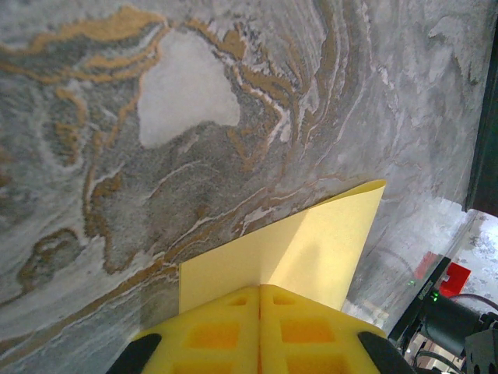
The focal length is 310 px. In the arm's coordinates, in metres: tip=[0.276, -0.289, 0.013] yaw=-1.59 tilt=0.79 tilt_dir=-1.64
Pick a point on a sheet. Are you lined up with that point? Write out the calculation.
Sheet: at (296, 252)
Where the gripper would land, going straight down: (253, 299)
Error right in the image ≈ 0.019 m
Error up in the image ≈ 0.007 m
Image right, in the arm's axes = (cos(yaw), sin(yaw)) = (cos(-1.59), sin(-1.59)) = (-0.019, -1.000)
Image up, in the arm's axes = (-sin(yaw), cos(yaw)) = (1.000, -0.019)
Move = error right × image right + error up × image up = 0.019 × (-0.019, -1.000) + 0.007 × (1.000, -0.019) = (0.007, -0.019) m
Target = tip + move = (0.276, -0.289) + (0.007, -0.019) = (0.283, -0.308) m
Distance to move = √(0.007² + (-0.019)²) = 0.02025 m
Lined up (within 0.02 m)? 0.02025 ≥ 0.02, so no
